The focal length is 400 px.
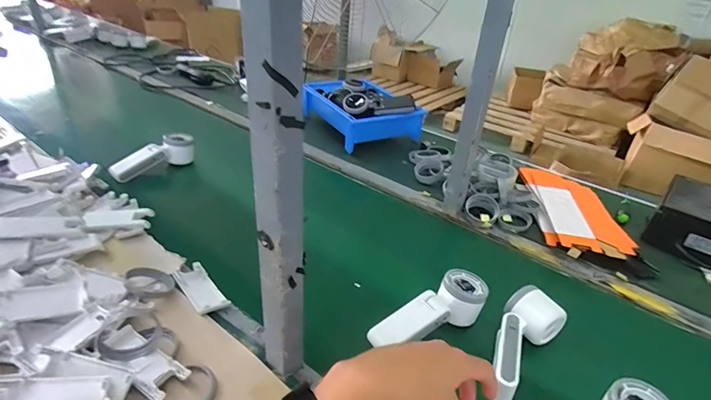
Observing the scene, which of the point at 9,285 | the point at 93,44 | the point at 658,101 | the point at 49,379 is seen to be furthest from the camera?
the point at 658,101

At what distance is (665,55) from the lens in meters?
2.238

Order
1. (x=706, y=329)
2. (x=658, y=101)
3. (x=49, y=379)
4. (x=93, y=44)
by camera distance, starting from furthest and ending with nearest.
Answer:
(x=658, y=101) > (x=93, y=44) > (x=706, y=329) > (x=49, y=379)

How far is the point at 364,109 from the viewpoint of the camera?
93.2 centimetres

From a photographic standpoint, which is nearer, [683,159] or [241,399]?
[241,399]

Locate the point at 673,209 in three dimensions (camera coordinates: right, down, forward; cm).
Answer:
(52.7, 1.6, 66.9)

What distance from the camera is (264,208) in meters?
0.337

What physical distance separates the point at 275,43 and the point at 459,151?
477mm

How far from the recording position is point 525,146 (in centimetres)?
264.3

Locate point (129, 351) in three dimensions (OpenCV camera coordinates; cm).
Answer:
(-24.0, 16.2, 42.9)

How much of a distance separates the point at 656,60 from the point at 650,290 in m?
2.210

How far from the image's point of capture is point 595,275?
0.638 meters

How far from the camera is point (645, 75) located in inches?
89.33

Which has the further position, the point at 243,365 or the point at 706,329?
the point at 706,329

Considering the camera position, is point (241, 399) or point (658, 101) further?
point (658, 101)

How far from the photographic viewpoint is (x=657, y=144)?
225.1cm

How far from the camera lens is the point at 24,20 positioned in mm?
2161

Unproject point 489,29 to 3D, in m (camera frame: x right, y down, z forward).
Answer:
(0.191, -0.245, 0.578)

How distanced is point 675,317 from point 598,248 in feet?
0.439

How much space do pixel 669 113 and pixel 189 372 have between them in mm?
2619

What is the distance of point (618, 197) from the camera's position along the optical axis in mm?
823

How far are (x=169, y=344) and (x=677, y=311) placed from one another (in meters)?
0.680

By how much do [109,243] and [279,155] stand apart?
460 mm
